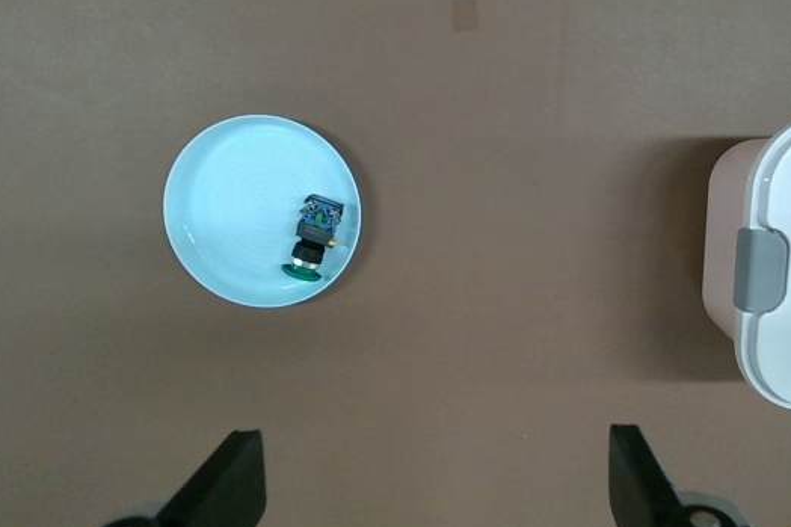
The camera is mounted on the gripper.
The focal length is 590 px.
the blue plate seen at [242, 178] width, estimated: 18.6cm.
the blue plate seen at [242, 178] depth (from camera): 56.4cm.
